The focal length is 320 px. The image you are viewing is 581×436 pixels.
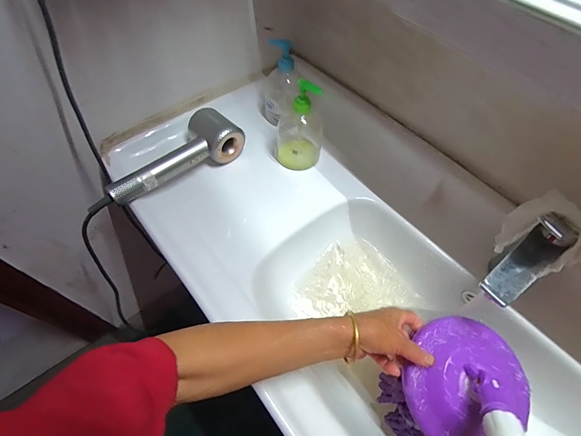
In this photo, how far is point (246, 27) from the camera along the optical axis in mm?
627

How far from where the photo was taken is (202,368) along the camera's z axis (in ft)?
0.999

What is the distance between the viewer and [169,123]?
634 mm

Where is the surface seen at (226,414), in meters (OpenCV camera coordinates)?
(-0.212, 0.653, 1.057)

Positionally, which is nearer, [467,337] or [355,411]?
[467,337]

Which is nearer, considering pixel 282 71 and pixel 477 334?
pixel 477 334

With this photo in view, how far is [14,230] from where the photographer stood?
2.041ft

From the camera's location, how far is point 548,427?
18.81 inches

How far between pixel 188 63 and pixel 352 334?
55.5cm

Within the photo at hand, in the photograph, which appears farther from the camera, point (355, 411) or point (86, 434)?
point (355, 411)

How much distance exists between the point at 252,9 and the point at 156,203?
1.337ft

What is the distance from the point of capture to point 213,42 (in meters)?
0.610

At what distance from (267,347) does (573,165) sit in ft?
1.527

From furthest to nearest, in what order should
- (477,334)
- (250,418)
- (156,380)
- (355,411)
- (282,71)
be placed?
(250,418) > (282,71) > (355,411) > (477,334) > (156,380)

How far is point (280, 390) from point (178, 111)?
0.542m

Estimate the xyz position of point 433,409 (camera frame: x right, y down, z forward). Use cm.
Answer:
(17.0, 22.7, 37.9)

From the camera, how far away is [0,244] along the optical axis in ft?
2.058

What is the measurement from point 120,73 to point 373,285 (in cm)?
57.4

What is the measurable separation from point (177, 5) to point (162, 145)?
0.777 feet

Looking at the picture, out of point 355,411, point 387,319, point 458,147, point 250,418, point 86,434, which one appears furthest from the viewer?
point 250,418

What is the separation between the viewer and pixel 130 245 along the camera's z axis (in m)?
0.886

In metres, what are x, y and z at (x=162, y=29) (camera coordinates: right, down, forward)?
(-0.215, -0.316, 0.534)

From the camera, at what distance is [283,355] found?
347 mm
